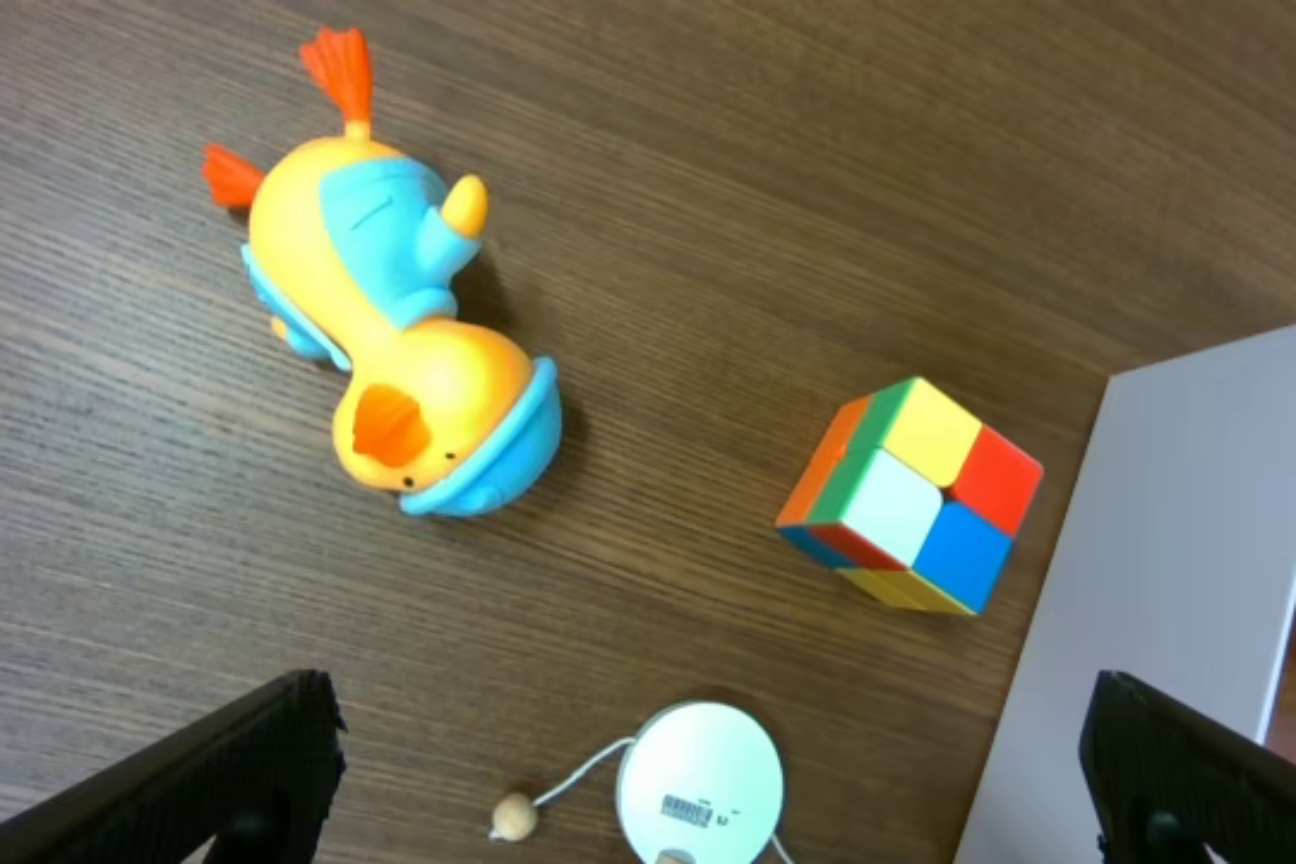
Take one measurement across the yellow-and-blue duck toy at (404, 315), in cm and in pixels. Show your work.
Real size ≈ 10.0 cm
Endpoints: (324, 137), (491, 506)
Apparent size = √((491 - 324)² + (506 - 137)²) = 405 px
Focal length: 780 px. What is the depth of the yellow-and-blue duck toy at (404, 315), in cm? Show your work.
Depth = focal length × real size / apparent size = 780 × 10.0 / 405 = 19.3 cm
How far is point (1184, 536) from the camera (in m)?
0.23
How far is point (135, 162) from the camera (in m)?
0.22
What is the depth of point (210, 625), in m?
0.21
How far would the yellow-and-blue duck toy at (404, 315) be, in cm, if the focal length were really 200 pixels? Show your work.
Depth = focal length × real size / apparent size = 200 × 10.0 / 405 = 4.9 cm
